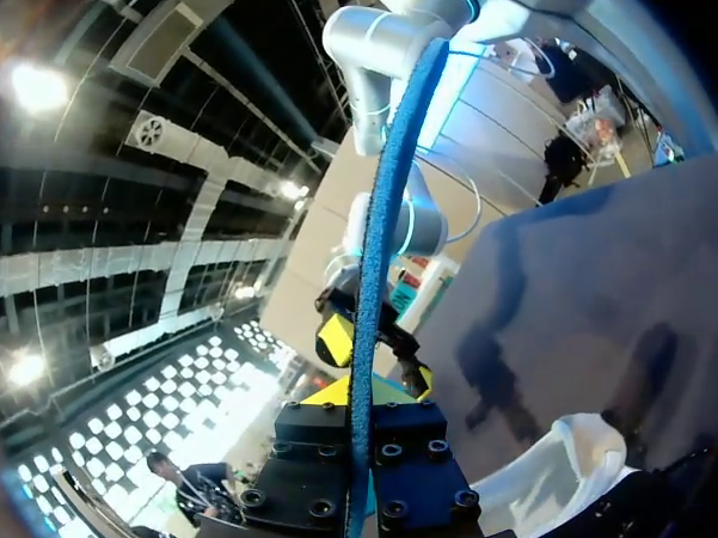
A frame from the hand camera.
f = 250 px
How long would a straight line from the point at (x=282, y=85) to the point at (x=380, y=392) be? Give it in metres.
6.40
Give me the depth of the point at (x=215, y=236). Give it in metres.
6.01
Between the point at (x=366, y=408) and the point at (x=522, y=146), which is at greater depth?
point at (x=522, y=146)
